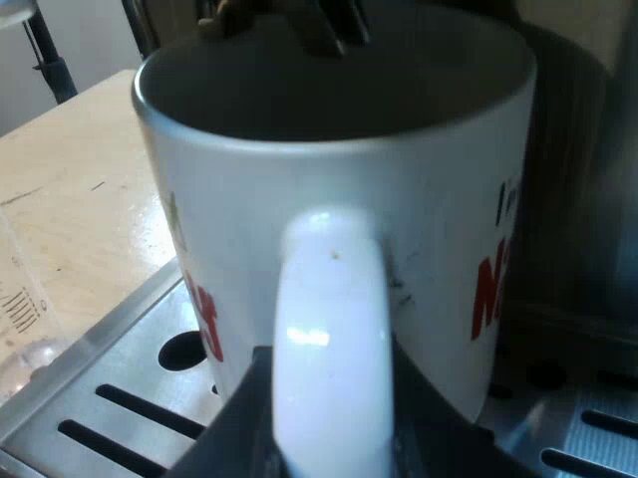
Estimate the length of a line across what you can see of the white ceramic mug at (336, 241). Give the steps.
Actual span ≈ 7.4 cm
Edge pixels: (189, 283), (515, 192)
Span in pixels = √((515 - 189)² + (283 - 192)²) = 338 px
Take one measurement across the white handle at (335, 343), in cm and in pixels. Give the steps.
Actual span ≈ 1.7 cm
Edge pixels: (274, 343), (390, 343)
Span in pixels = 390 - 274 = 116 px
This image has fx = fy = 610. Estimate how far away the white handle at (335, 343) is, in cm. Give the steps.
Depth = focal length · actual span / span in pixels = 610 · 1.7 / 116 = 8.9 cm
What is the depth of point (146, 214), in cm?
40.3
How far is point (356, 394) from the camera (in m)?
0.08
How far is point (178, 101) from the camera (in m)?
0.12
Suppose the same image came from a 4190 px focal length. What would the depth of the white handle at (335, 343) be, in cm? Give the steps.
Depth = focal length · actual span / span in pixels = 4190 · 1.7 / 116 = 61.4 cm
